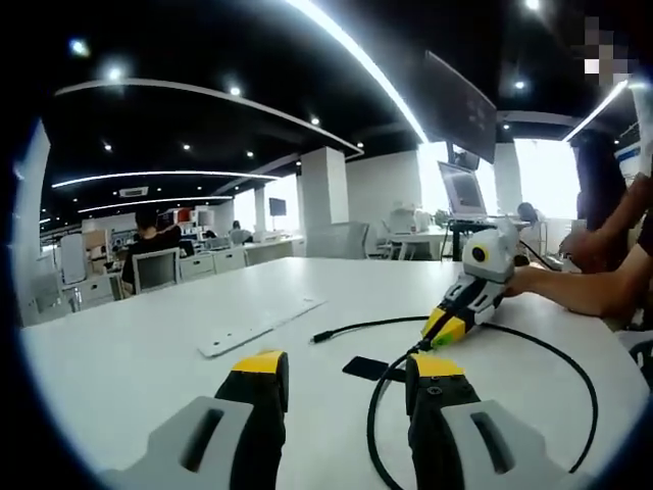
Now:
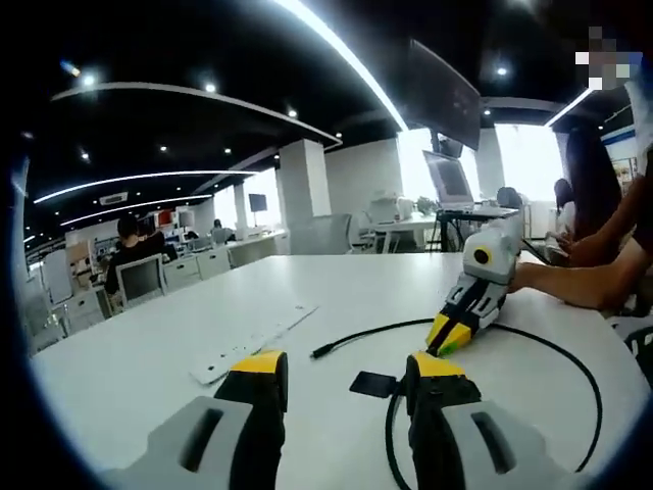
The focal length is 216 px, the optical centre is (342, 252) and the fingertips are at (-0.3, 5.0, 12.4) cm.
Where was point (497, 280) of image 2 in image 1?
[494, 278]
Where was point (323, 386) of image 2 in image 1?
[319, 366]
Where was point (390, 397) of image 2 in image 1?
[379, 379]
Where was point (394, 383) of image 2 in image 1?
[385, 368]
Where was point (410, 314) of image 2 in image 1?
[411, 312]
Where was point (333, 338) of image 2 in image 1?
[334, 327]
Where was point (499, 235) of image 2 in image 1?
[497, 235]
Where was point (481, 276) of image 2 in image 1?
[479, 275]
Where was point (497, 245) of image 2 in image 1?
[494, 244]
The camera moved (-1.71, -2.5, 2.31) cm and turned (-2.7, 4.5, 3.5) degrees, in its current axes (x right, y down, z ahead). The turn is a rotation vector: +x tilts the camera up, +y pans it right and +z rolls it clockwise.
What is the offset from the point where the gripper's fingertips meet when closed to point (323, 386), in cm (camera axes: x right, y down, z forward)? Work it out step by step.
Same point in image 1: (319, 366)
Lens distortion: too large to triangulate
Depth by eye ≈ 21.1 cm
Right of the camera ≈ -2.1 cm
Down from the camera ≈ 15.2 cm
Offset = (right, down, depth) - fingertips = (-2.1, 15.2, 21.1) - (-0.3, 5.0, 12.4) = (-1.8, 10.2, 8.7) cm
Is that point where the fingertips would close? no
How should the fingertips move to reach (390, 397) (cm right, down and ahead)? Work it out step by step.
Same point in image 1: (379, 379)
Lens distortion: too large to triangulate
Depth by eye ≈ 18.1 cm
Right of the camera ≈ 4.9 cm
Down from the camera ≈ 14.9 cm
Offset = (right, down, depth) - fingertips = (4.9, 14.9, 18.1) - (-0.3, 5.0, 12.4) = (5.2, 9.9, 5.7) cm
Is that point where the fingertips would close? no
